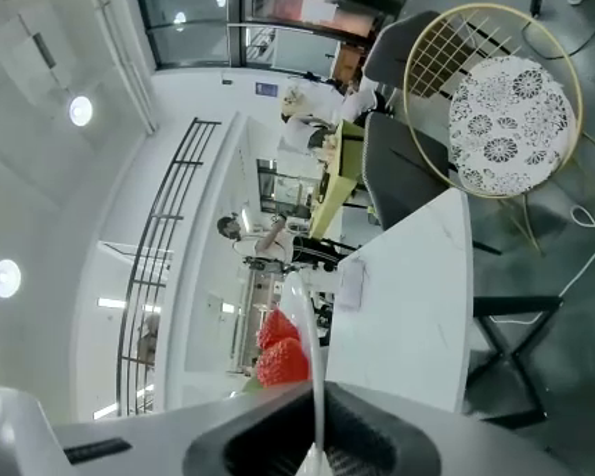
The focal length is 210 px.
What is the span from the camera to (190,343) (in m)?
3.00

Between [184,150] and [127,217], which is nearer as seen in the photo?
[127,217]

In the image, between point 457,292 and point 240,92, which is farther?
point 240,92

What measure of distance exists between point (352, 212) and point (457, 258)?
3.29m

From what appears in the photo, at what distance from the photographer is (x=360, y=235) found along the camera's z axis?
284.1 centimetres

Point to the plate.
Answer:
(316, 342)

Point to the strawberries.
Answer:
(274, 348)

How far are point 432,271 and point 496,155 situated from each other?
0.46 metres

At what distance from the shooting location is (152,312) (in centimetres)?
324.2

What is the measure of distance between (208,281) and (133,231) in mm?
1876

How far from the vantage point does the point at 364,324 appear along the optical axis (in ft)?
1.84

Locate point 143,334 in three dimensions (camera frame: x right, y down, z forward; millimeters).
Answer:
(-2811, 1577, 3071)

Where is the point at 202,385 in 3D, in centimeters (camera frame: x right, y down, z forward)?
(-154.0, 220.3, 262.3)

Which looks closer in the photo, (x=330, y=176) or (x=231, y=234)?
(x=330, y=176)

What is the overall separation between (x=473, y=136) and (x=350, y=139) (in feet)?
4.46

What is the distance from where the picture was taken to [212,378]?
268.4cm

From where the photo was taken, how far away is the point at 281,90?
4.20m

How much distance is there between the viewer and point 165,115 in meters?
4.73

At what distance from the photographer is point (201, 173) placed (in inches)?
156.07
